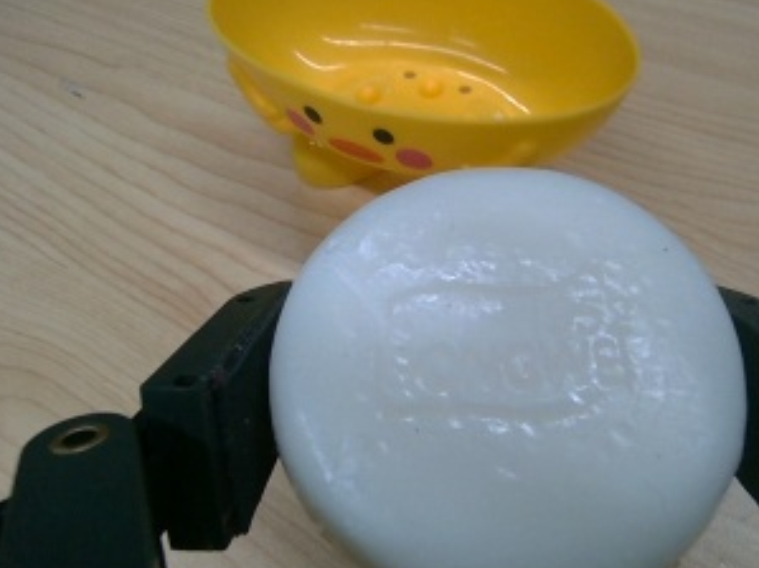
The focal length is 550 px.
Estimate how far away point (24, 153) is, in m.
0.21
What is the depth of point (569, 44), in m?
0.16
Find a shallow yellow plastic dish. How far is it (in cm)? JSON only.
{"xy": [420, 84], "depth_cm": 18.4}
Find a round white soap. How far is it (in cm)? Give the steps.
Pixel: (508, 406)
Opposite edges: (272, 385), (742, 385)
Apparent span = 742 - 272 = 470 px
True span ≈ 6.1 cm
Depth = focal length * true span / apparent span = 550 * 6.1 / 470 = 7.1 cm
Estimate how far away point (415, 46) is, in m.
0.19
